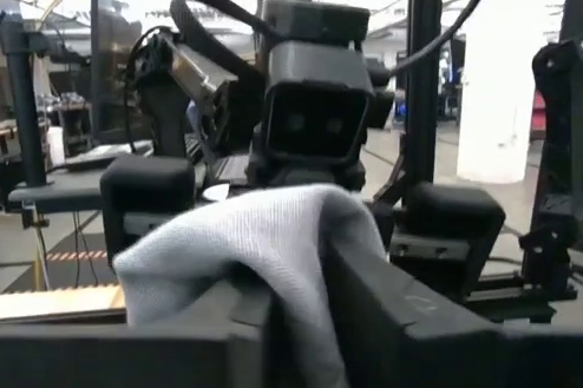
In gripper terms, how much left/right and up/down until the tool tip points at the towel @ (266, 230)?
Left: 1.1 cm, up: 1.8 cm
